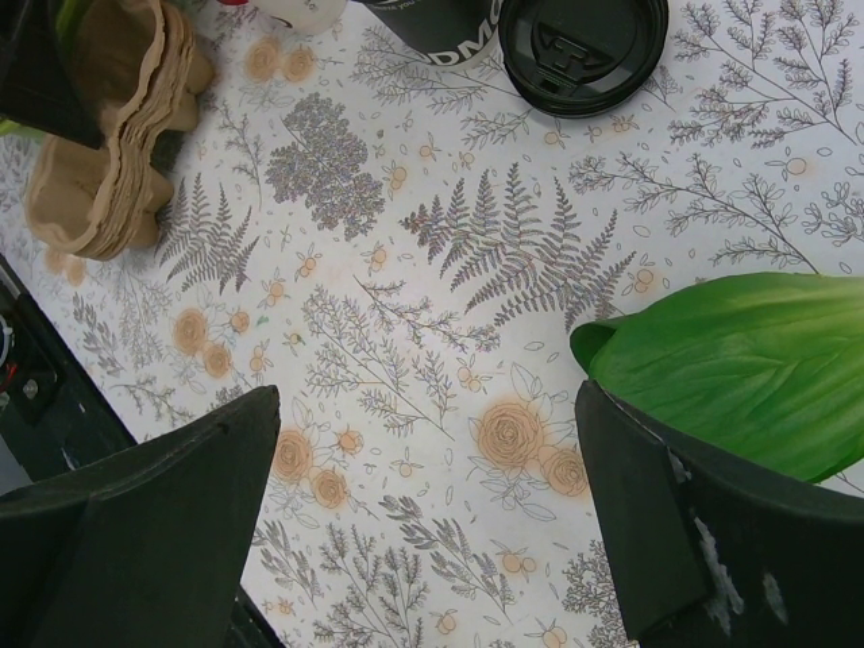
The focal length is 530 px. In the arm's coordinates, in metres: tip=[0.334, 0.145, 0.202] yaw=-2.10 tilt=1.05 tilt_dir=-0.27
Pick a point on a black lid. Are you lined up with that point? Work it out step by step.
Black lid: at (577, 54)
Where the gripper would land if lowered vertically: (559, 396)
Error right in the picture ~ 0.024 m
Error up in the picture ~ 0.195 m
Picture right, in the arm's axes = (cos(yaw), sin(yaw)) = (cos(-2.10), sin(-2.10)) = (-0.505, -0.863)
Picture up, in the arm's axes = (-sin(yaw), cos(yaw)) = (0.863, -0.505)
Move = error right * picture right + error up * picture up = 0.024 * (-0.505, -0.863) + 0.195 * (0.863, -0.505) = (0.156, -0.119) m
Goal = tip + move = (0.334, 0.145) + (0.156, -0.119) = (0.490, 0.026) m
Length of the move = sqrt(0.156**2 + (-0.119)**2) = 0.196 m
Lined up (within 0.02 m)? 0.196 >= 0.02, so no
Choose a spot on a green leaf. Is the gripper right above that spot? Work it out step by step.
Green leaf: at (748, 363)
Where the gripper would land if lowered vertically: (559, 396)
Error right in the picture ~ 0.094 m
Error up in the picture ~ 0.014 m
Picture right, in the arm's axes = (cos(yaw), sin(yaw)) = (cos(-2.10), sin(-2.10)) = (-0.505, -0.863)
Picture up, in the arm's axes = (-sin(yaw), cos(yaw)) = (0.863, -0.505)
Move = error right * picture right + error up * picture up = 0.094 * (-0.505, -0.863) + 0.014 * (0.863, -0.505) = (-0.035, -0.088) m
Goal = tip + move = (0.334, 0.145) + (-0.035, -0.088) = (0.299, 0.057) m
Length of the move = sqrt((-0.035)**2 + (-0.088)**2) = 0.095 m
Lined up (within 0.02 m)? 0.095 >= 0.02, so no
